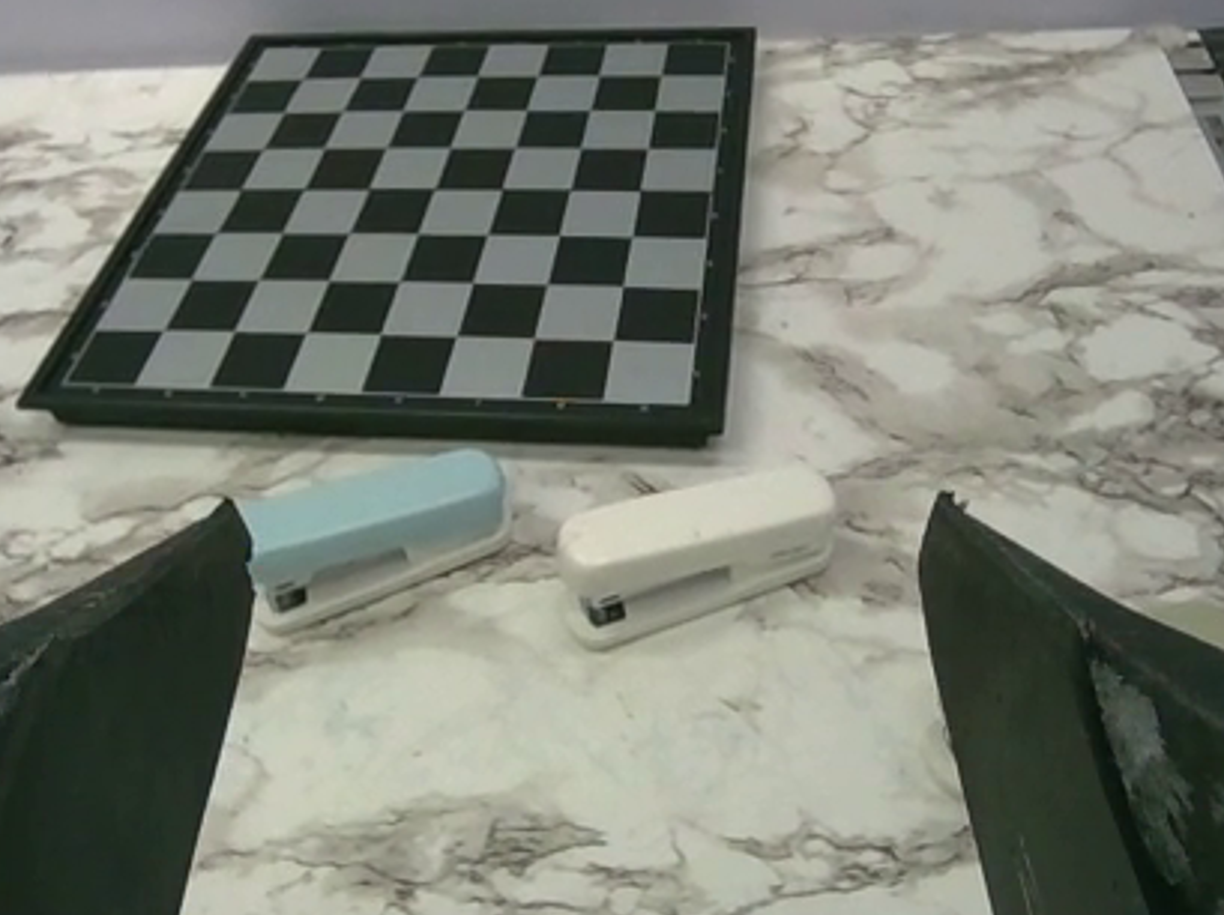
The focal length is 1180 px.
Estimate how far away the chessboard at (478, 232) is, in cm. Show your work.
Physical size ≈ 31.3 cm
Edges: (130, 226), (738, 238)
Apparent size = √((738 - 130)² + (238 - 226)²) = 608 px
Distance from the camera = focal length × physical size / apparent size = 1180 × 31.3 / 608 = 60.7 cm
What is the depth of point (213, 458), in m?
0.520
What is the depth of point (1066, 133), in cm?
63.3
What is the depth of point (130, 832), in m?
0.112
